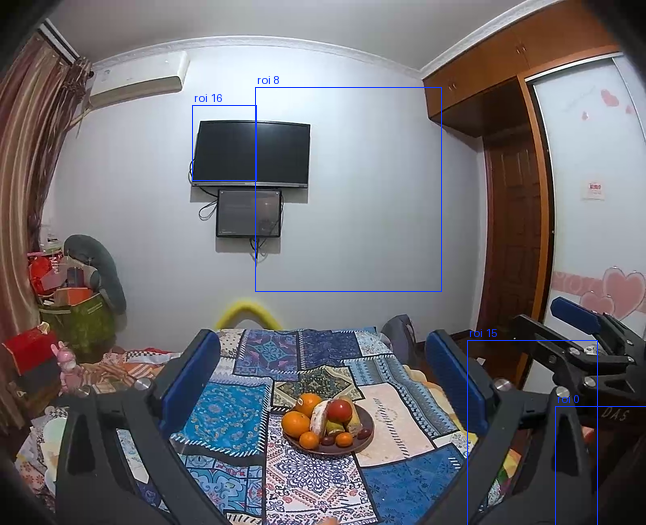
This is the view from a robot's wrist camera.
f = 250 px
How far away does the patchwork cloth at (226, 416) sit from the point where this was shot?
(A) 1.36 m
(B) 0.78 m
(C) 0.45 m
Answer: C
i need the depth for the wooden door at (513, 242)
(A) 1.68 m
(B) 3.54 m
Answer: A
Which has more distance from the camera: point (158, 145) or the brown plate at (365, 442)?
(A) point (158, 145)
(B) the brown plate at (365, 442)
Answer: A
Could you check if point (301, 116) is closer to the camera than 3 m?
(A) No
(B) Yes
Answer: B
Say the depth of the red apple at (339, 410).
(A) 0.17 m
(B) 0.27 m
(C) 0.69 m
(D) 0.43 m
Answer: D
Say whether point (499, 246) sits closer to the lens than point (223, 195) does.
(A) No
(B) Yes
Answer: A
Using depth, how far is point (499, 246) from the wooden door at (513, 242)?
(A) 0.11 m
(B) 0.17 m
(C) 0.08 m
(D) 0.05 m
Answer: B
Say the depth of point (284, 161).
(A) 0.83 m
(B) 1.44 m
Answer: B
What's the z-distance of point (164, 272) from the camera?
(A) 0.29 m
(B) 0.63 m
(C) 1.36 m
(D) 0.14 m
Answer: C
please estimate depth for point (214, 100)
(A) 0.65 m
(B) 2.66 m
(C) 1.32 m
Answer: C
